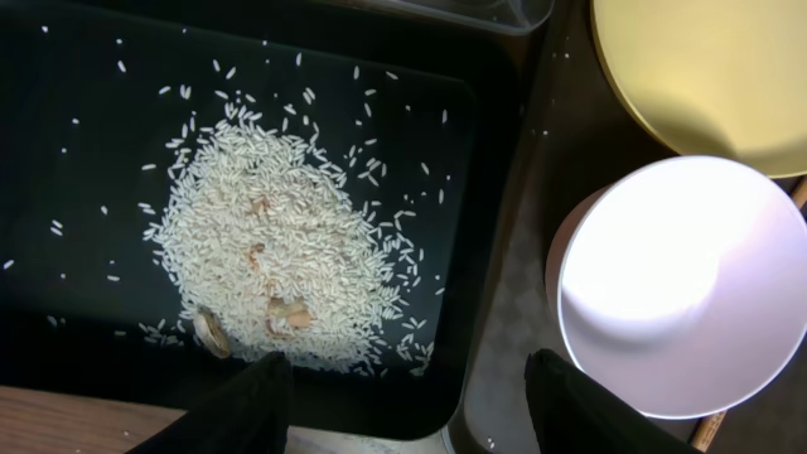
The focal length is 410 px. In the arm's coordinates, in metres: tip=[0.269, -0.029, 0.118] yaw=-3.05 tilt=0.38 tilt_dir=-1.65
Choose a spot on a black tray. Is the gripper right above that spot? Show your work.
Black tray: at (66, 82)
Where the gripper would land: (389, 272)
Gap right in the picture ≈ -0.163 m
Gap up in the picture ≈ 0.096 m
Picture right, in the arm's axes = (cos(yaw), sin(yaw)) = (cos(-3.05), sin(-3.05)) = (-0.996, -0.091)
Picture up, in the arm's axes = (-sin(yaw), cos(yaw)) = (0.091, -0.996)
Move = gap right × picture right + gap up × picture up = -0.163 × (-0.996, -0.091) + 0.096 × (0.091, -0.996) = (0.171, -0.081) m
New position = tip + move = (0.269, -0.029) + (0.171, -0.081) = (0.440, -0.110) m
Distance to move = √(0.171² + (-0.081)²) = 0.189 m
Lined up (within 0.02 m)? 0.189 ≥ 0.02, so no
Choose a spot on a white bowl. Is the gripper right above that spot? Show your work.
White bowl: at (679, 279)
Where the gripper would land: (389, 272)
Gap right in the picture ≈ 0.161 m
Gap up in the picture ≈ -0.004 m
Picture right, in the arm's axes = (cos(yaw), sin(yaw)) = (cos(-3.05), sin(-3.05)) = (-0.996, -0.091)
Picture up, in the arm's axes = (-sin(yaw), cos(yaw)) = (0.091, -0.996)
Move = gap right × picture right + gap up × picture up = 0.161 × (-0.996, -0.091) + (-0.004) × (0.091, -0.996) = (-0.161, -0.011) m
New position = tip + move = (0.269, -0.029) + (-0.161, -0.011) = (0.108, -0.040) m
Distance to move = √((-0.161)² + (-0.011)²) = 0.161 m
Lined up (within 0.02 m)? 0.161 ≥ 0.02, so no
